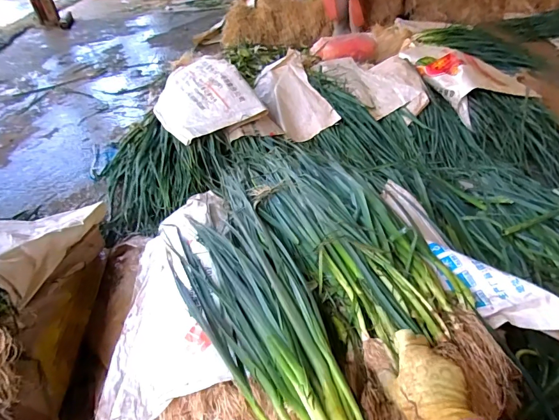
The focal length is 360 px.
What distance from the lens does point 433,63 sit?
1.517 metres

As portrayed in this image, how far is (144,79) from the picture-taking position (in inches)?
92.44

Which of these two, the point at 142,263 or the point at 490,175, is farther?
the point at 490,175

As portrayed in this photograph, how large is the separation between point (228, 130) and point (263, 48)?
1072 mm

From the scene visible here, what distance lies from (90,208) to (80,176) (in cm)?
73.3

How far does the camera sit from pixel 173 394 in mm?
528

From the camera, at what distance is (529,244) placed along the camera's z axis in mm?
884

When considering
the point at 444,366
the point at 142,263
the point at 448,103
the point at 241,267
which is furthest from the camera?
the point at 448,103

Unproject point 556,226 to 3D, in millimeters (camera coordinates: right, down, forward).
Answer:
(711, 43, 922)

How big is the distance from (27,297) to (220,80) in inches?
35.02

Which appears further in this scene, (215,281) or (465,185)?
(465,185)

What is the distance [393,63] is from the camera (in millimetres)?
1586

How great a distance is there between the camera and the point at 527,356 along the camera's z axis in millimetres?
693

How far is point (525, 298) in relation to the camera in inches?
22.87

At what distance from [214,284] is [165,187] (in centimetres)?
59.7

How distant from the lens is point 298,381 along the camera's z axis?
43.5 cm

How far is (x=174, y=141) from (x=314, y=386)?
0.959 meters

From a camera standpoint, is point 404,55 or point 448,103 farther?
point 404,55

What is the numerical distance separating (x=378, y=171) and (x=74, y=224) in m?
0.800

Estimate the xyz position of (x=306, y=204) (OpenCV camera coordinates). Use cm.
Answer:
(5.6, -1.2, 76.4)

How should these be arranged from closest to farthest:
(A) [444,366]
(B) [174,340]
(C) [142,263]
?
(A) [444,366] → (B) [174,340] → (C) [142,263]

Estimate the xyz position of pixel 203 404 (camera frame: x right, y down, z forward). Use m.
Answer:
(-0.112, 0.285, 0.526)

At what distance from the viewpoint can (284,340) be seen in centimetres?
48.8
